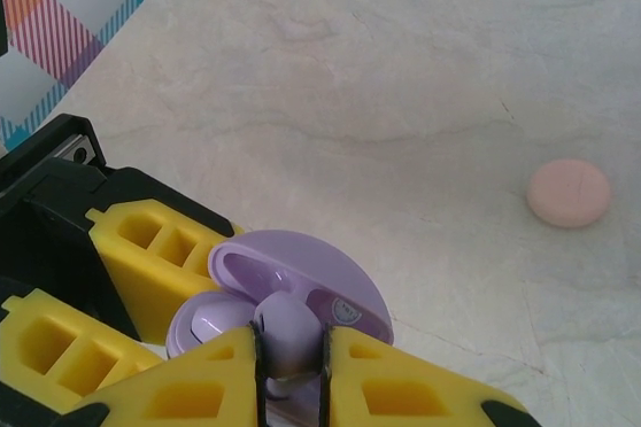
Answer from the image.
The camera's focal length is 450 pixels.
i need the depth for the small lilac earbud @ (292, 332)
=> 8.3 cm
Could you tell me the width of the small lilac earbud @ (292, 332)?
=> 1.1 cm
Say how far the pink disc @ (570, 194) is from the small lilac earbud @ (292, 332).
=> 29.2 cm
